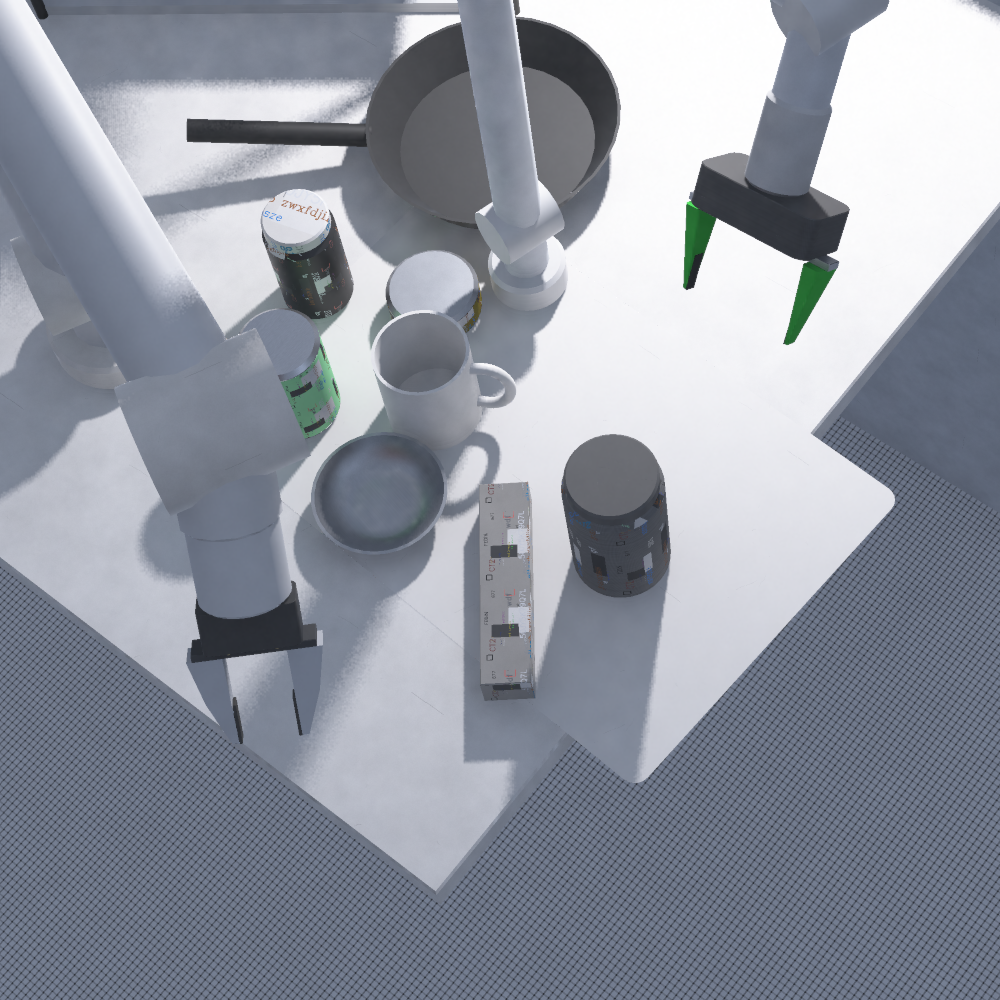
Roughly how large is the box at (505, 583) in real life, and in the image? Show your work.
Physical size ≈ 19.0 cm
Edge pixels: (504, 483), (508, 699)
Size in pixels = √((508 − 504)² + (699 − 483)²) = 216 px
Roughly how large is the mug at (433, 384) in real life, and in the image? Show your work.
Physical size ≈ 12.2 cm
Edge pixels: (380, 330), (475, 427)
Size in pixels = √((475 − 380)² + (427 − 330)²) = 136 px
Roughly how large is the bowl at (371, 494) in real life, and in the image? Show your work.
Physical size ≈ 11.9 cm
Edge pixels: (312, 510), (445, 476)
Size in pixels = √((445 − 312)² + (510 − 476)²) = 137 px
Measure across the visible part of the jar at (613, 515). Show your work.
Physical size ≈ 8.0 cm
Edge pixels: (566, 522), (666, 509)
Size in pixels = √((666 − 566)² + (522 − 509)²) = 101 px
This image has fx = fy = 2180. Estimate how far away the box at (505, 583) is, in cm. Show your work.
Depth = focal length × physical size ÷ size in pixels = 2180 × 19.0 ÷ 216 = 191.8 cm
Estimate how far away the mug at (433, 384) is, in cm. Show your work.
Depth = focal length × physical size ÷ size in pixels = 2180 × 12.2 ÷ 136 = 195.6 cm
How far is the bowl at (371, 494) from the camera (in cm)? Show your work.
Depth = focal length × physical size ÷ size in pixels = 2180 × 11.9 ÷ 137 = 189.4 cm
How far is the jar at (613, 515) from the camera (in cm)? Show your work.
Depth = focal length × physical size ÷ size in pixels = 2180 × 8.0 ÷ 101 = 172.7 cm
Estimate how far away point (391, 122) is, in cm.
207.2
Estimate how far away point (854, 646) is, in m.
2.82
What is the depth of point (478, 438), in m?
1.93
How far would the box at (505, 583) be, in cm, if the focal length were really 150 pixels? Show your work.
Depth = focal length × physical size ÷ size in pixels = 150 × 19.0 ÷ 216 = 13.2 cm
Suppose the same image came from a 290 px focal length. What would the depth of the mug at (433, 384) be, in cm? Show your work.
Depth = focal length × physical size ÷ size in pixels = 290 × 12.2 ÷ 136 = 26.0 cm
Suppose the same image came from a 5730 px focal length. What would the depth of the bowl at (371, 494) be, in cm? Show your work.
Depth = focal length × physical size ÷ size in pixels = 5730 × 11.9 ÷ 137 = 497.7 cm
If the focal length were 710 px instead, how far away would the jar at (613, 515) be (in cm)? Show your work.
Depth = focal length × physical size ÷ size in pixels = 710 × 8.0 ÷ 101 = 56.2 cm
